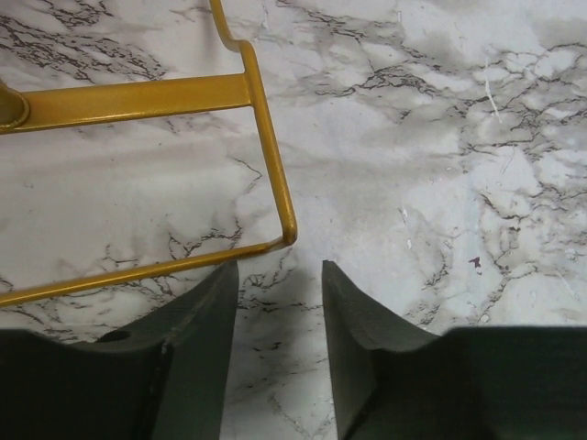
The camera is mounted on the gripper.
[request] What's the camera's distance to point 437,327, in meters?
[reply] approximately 0.174 m
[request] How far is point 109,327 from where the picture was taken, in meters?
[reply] approximately 0.142 m
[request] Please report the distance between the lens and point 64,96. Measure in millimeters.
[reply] approximately 103 mm
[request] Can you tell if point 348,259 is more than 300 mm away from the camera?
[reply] nope
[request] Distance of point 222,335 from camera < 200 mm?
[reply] yep
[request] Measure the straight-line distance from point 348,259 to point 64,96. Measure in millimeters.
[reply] approximately 125 mm
